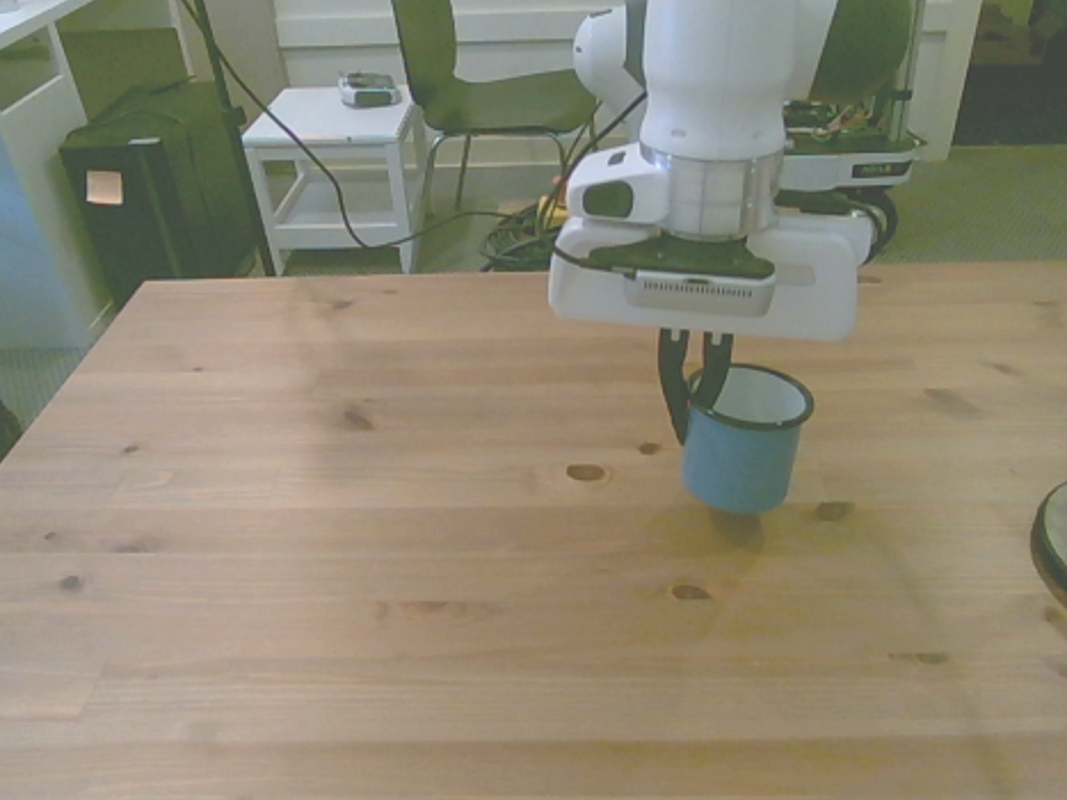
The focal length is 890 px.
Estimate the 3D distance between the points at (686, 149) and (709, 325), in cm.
12.9
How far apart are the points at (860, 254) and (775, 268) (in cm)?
5.3
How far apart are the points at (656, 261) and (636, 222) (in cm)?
4.0
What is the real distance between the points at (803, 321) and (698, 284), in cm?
7.1
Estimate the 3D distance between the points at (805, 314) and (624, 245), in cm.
12.3
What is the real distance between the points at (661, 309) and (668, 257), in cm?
3.7
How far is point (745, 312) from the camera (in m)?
0.58
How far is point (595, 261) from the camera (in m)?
0.58
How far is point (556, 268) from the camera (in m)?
0.59
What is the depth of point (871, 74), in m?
0.56
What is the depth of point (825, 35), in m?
0.55
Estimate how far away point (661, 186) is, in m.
0.53
